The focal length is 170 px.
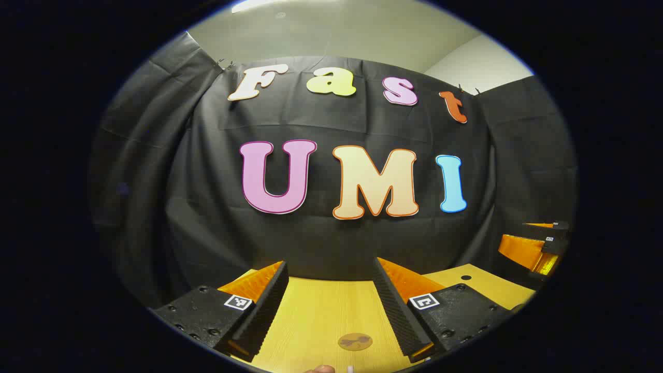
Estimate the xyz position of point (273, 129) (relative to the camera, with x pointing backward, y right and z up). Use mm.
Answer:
(-686, -264, 309)

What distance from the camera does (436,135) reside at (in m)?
0.706

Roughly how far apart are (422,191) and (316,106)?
68.0cm

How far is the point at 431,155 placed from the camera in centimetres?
71.0

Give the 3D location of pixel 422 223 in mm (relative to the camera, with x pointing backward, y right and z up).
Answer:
(-712, 448, -192)

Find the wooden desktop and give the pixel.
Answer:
(315, 316)

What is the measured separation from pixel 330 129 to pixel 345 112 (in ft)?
0.425

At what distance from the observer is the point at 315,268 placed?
711mm

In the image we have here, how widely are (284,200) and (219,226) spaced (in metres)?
0.393

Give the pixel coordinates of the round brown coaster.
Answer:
(355, 341)

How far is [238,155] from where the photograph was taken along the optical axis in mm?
685

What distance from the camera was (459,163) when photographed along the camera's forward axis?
0.711 m

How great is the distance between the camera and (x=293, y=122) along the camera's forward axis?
68.8 cm

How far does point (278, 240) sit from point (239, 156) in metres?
0.485

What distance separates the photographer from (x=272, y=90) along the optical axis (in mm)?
687

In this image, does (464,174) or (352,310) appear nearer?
(352,310)

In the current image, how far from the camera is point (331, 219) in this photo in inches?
27.91
